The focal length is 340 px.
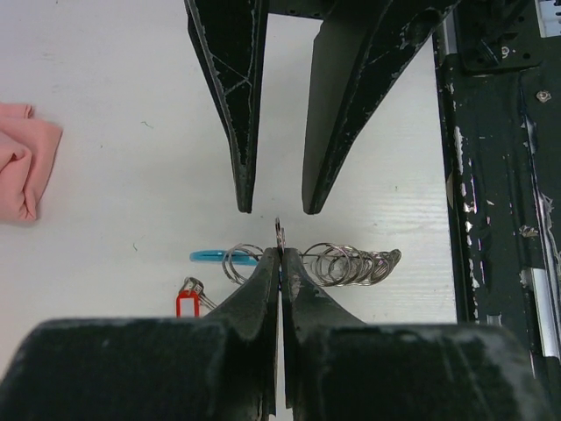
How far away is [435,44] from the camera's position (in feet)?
1.124

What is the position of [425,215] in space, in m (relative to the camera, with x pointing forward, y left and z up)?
(0.309, -0.126, -0.005)

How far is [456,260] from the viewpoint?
0.975 feet

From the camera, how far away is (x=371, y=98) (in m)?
0.100

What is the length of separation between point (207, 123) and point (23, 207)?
0.699 ft

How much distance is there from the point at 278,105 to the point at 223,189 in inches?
4.07

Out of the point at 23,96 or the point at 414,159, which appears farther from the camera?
the point at 23,96

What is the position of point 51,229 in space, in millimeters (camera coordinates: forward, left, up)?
(369, 256, -21)

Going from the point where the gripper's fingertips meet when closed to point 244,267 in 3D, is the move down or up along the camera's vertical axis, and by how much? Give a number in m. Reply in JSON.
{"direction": "down", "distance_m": 0.036}

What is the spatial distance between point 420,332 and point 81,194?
415 mm

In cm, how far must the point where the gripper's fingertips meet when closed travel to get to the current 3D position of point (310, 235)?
17.4

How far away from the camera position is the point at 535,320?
0.905 feet

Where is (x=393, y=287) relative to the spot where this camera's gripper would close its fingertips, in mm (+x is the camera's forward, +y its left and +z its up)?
(151, -97, -49)

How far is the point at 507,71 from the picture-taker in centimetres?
31.7

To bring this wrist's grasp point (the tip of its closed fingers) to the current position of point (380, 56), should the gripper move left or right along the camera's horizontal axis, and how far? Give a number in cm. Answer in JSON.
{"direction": "right", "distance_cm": 2.7}

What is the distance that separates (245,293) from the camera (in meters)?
0.094

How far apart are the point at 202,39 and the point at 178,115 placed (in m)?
0.309

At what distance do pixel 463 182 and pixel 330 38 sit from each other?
24.6cm

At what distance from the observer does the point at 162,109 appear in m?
0.377

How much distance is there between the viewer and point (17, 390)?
0.030 m

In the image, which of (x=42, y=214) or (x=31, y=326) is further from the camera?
(x=42, y=214)

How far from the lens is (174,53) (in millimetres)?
390

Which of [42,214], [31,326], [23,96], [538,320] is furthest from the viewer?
[23,96]

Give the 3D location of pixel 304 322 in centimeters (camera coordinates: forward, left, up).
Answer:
(7.3, -0.4, -2.4)

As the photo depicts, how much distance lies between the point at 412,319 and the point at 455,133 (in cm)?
17.5

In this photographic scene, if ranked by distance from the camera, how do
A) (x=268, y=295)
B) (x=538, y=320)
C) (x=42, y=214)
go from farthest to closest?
(x=42, y=214) → (x=538, y=320) → (x=268, y=295)
